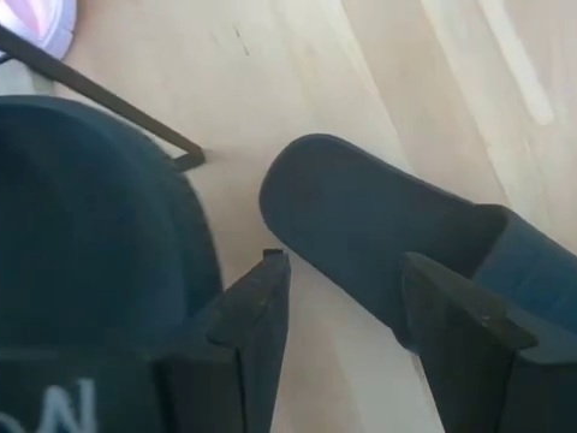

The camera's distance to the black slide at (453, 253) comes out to 0.214 m.
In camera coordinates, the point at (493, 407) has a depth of 0.063 m.
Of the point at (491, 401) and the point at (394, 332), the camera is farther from the point at (394, 332).
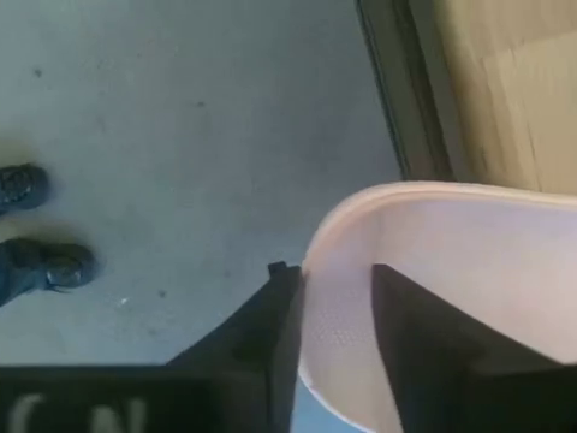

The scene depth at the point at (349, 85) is 0.903 m.
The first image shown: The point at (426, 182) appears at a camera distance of 0.232 m.
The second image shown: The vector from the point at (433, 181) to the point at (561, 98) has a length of 0.047 m.
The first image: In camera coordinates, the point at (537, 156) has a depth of 0.237 m.
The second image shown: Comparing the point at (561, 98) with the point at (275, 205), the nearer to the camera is the point at (561, 98).
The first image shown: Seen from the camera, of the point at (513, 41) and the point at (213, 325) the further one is the point at (513, 41).
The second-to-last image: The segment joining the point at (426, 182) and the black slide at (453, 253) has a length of 0.046 m.
